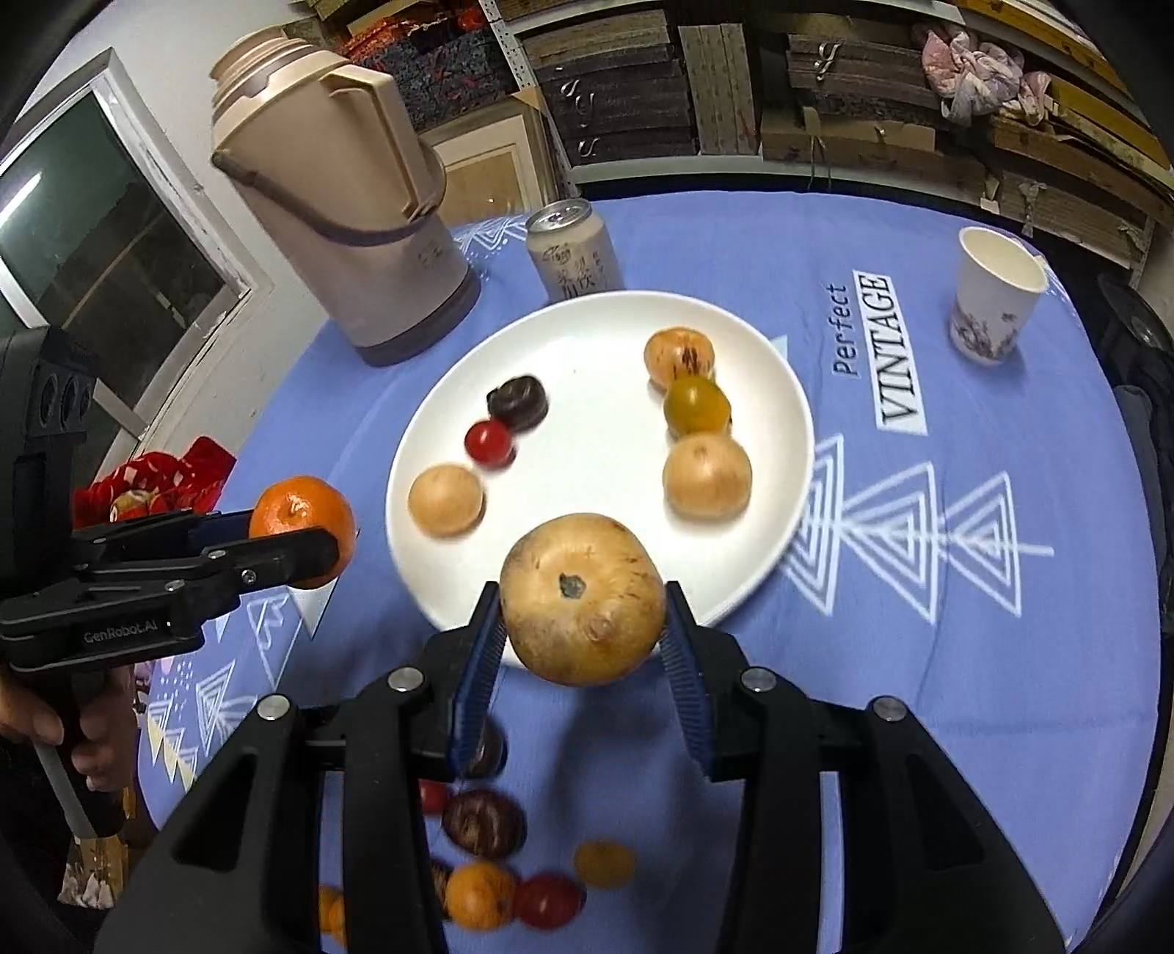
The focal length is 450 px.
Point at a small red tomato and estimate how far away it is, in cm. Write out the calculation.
Position in the image: (486, 442)
Edge pixels: (464, 443), (513, 443)
Apparent size = 513 − 464 = 49 px
Real size ≈ 3.1 cm
Distance from the camera = focal length × real size / apparent size = 450 × 3.1 / 49 = 28.5 cm
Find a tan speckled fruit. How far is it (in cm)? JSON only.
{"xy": [580, 584], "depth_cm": 10.3}
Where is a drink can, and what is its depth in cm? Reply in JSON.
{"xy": [569, 240], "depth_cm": 29.5}
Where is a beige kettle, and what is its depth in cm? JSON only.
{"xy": [315, 140], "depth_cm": 23.0}
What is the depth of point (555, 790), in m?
0.185
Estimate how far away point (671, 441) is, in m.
0.263
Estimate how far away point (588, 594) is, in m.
0.102
